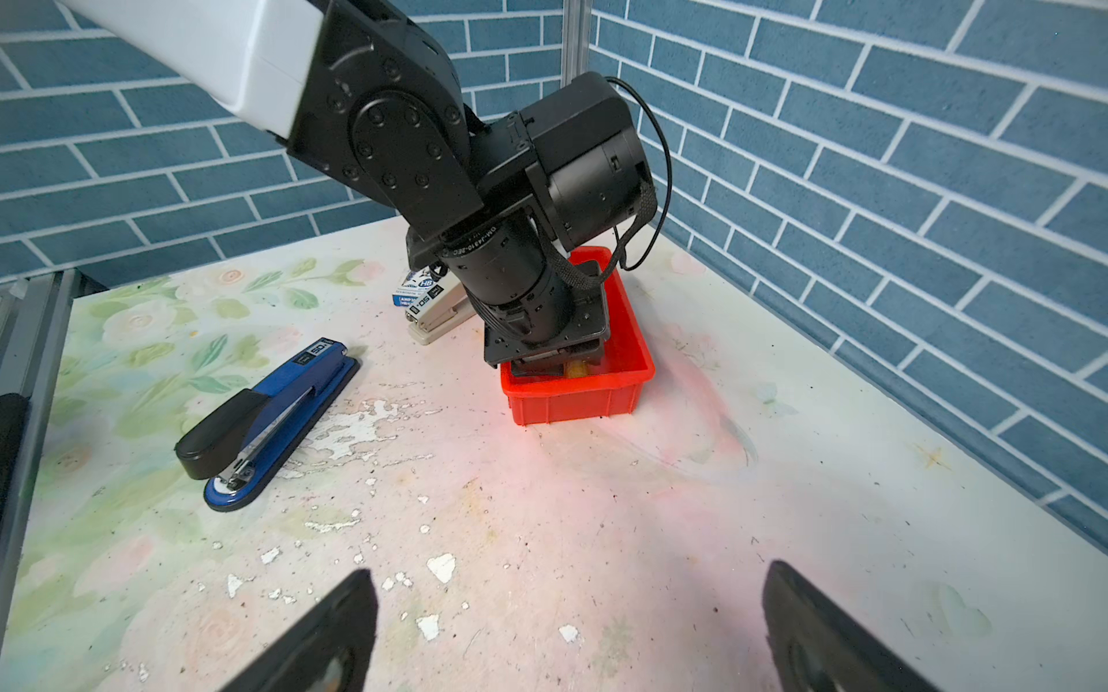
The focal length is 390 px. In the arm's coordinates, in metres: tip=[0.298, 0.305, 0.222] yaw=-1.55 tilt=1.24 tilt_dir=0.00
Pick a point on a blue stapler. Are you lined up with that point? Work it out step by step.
Blue stapler: at (270, 420)
Going straight down, the gripper lands: below the picture
Gap right in the picture ≈ -0.225 m
Gap up in the picture ≈ 0.162 m
Picture right, in the arm's axes = (cos(yaw), sin(yaw)) = (cos(-1.55), sin(-1.55)) = (0.021, -1.000)
Picture up, in the arm's axes = (-sin(yaw), cos(yaw)) = (1.000, 0.021)
Move = gap right × picture right + gap up × picture up = -0.225 × (0.021, -1.000) + 0.162 × (1.000, 0.021) = (0.157, 0.228) m
New position = tip + move = (0.298, 0.305) + (0.157, 0.228) = (0.455, 0.533) m
Distance to move = √(0.157² + 0.228²) = 0.277 m
Lined up (within 0.02 m)? 0.277 ≥ 0.02, so no
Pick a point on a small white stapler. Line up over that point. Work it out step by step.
Small white stapler: at (431, 311)
Going straight down, the gripper lands: below the picture
Gap right in the picture ≈ -0.124 m
Gap up in the picture ≈ 0.299 m
Picture right, in the arm's axes = (cos(yaw), sin(yaw)) = (cos(-1.55), sin(-1.55)) = (0.021, -1.000)
Picture up, in the arm's axes = (-sin(yaw), cos(yaw)) = (1.000, 0.021)
Move = gap right × picture right + gap up × picture up = -0.124 × (0.021, -1.000) + 0.299 × (1.000, 0.021) = (0.296, 0.130) m
New position = tip + move = (0.298, 0.305) + (0.296, 0.130) = (0.594, 0.435) m
Distance to move = √(0.296² + 0.130²) = 0.323 m
Already lined up (within 0.02 m)? 0.323 ≥ 0.02, so no
